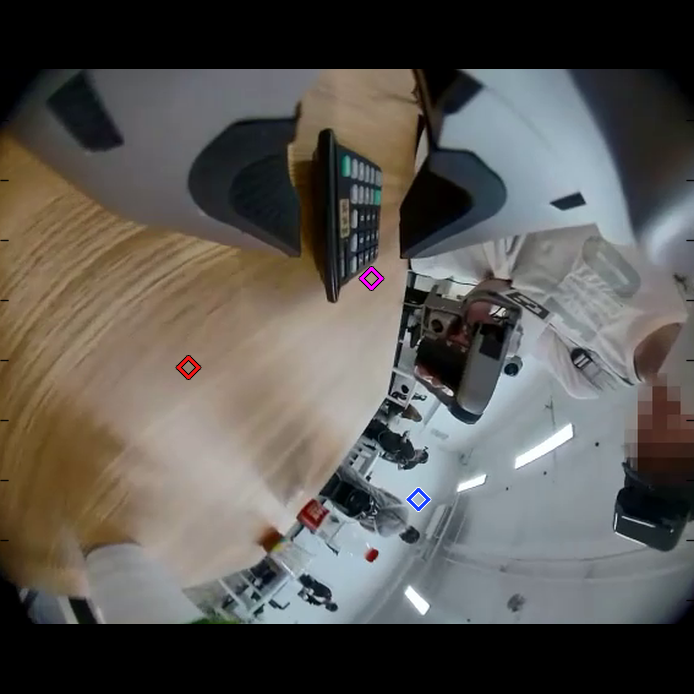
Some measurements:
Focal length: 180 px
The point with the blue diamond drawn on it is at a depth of 4.09 meters.
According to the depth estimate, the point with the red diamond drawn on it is 0.11 meters from the camera.
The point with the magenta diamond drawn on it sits 0.30 meters from the camera.
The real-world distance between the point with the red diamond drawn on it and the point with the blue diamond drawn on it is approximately 6.19 meters.
